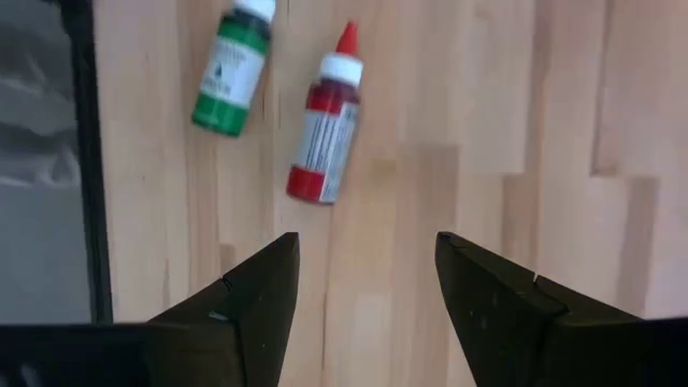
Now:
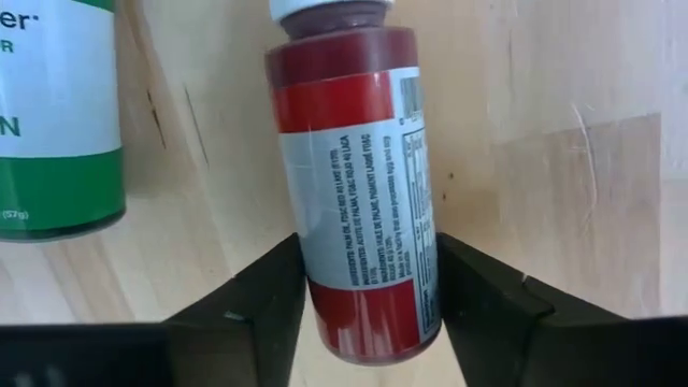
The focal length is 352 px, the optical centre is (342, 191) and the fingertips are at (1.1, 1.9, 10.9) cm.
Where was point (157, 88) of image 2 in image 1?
[268, 91]
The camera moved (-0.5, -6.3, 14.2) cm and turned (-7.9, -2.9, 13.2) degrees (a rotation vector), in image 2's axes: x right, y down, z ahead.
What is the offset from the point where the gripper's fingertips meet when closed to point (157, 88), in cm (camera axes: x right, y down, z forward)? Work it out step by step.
In image 1: (268, 91)
Lens distortion: small
With the camera's turn undone = (268, 91) rotated by (7.9, 2.9, -13.2) degrees = (256, 57)
Shift in x = 256 − 157 = 99 px
Pixels from centre = 256 − 342 = -86 px
Depth = (focal length × move right − pixels from centre × move ahead) ÷ shift = (352 × (-0.5) − (-86) × 14.2) ÷ 99 = (-176 − (-1221.2)) ÷ 99 = 1045.2 ÷ 99 = 10.6 cm
Right of the camera = (x − centre x) × depth ÷ focal length = (157 − 342) × 10.6 ÷ 352 = -5.6 cm
Down from the camera = (y − centre y) × depth ÷ focal length = (88 − 191) × 10.6 ÷ 352 = -3.1 cm
From the fingertips = (right, down, depth) − fingertips = (-5.6, -3.1, 10.6) − (1.1, 1.9, 10.9) = (-6.7, -5.0, -0.3) cm
Would closing now pinch that exact spot? no
